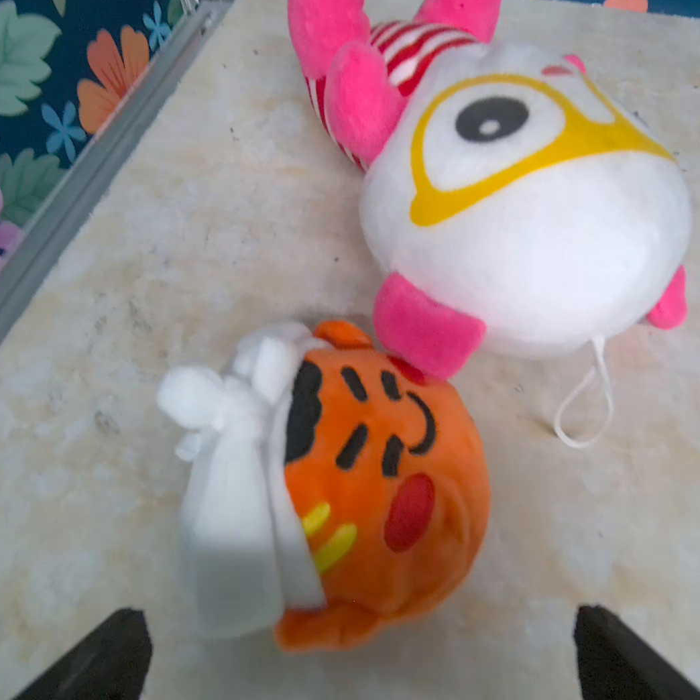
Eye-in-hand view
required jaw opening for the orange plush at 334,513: 86 mm
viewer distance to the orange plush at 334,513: 116 mm
